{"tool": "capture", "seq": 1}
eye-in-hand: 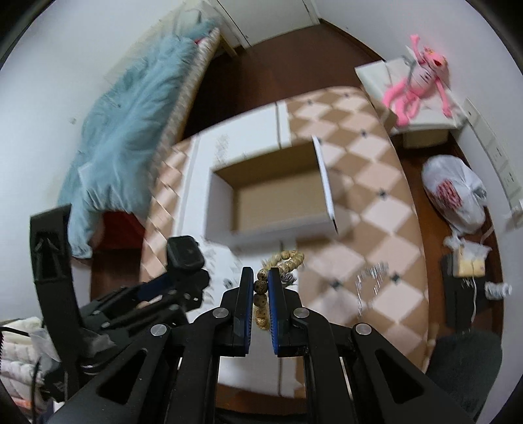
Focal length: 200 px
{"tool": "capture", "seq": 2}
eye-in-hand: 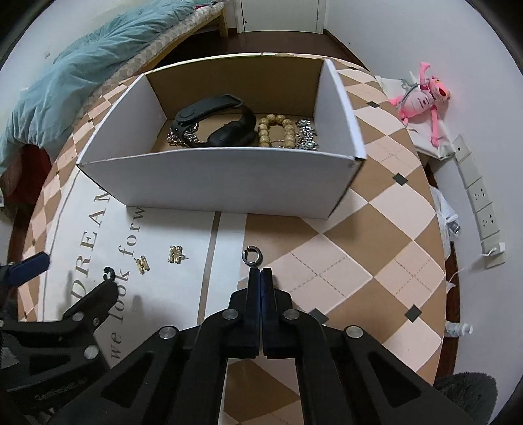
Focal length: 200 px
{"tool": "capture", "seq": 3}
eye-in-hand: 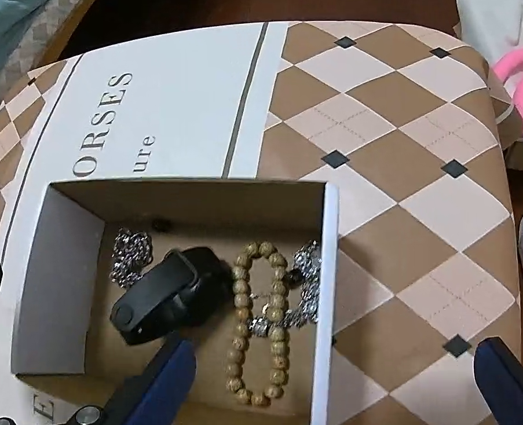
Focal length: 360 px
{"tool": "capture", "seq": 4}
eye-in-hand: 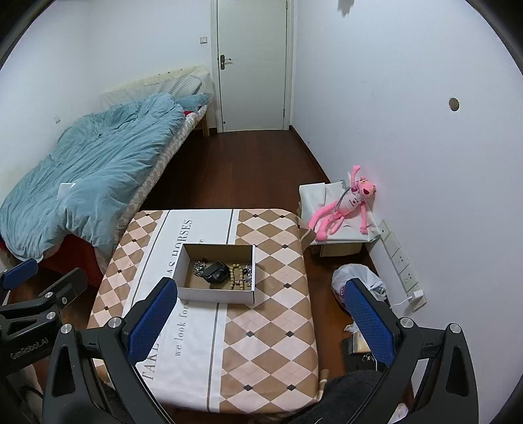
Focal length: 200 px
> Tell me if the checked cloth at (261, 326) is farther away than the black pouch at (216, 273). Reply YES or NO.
NO.
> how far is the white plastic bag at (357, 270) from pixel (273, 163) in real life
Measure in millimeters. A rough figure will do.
1284 millimeters.
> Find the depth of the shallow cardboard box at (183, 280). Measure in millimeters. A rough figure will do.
452 millimeters.
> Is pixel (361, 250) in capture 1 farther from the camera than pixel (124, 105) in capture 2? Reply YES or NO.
YES.
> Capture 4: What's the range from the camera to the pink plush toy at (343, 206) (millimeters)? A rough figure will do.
951 millimeters.
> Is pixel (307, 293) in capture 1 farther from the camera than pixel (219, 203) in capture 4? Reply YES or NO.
NO.
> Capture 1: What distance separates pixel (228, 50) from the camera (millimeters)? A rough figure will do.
1586 millimeters.
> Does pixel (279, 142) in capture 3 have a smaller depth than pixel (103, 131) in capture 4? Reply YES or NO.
YES.
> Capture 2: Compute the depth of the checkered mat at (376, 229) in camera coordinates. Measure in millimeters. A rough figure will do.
138 millimeters.
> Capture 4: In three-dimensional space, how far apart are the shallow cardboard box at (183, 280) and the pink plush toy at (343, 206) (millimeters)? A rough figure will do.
815 millimeters.
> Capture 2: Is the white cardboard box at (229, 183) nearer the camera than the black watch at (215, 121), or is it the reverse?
The white cardboard box.
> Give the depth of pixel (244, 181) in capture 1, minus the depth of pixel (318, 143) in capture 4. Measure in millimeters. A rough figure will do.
-1229 millimeters.
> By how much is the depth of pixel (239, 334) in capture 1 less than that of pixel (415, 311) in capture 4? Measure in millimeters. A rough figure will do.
491 millimeters.
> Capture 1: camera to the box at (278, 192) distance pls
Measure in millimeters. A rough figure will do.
327 millimeters.
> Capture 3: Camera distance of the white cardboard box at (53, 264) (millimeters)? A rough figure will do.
201 millimeters.
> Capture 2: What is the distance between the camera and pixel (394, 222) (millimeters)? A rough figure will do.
138 millimeters.
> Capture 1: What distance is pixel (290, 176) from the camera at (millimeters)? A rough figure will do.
325 millimeters.
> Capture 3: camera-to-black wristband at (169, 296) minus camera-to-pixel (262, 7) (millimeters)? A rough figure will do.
-828 millimeters.
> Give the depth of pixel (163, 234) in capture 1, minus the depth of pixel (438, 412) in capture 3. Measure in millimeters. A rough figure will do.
263 millimeters.
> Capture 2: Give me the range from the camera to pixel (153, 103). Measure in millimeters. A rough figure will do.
163 millimeters.
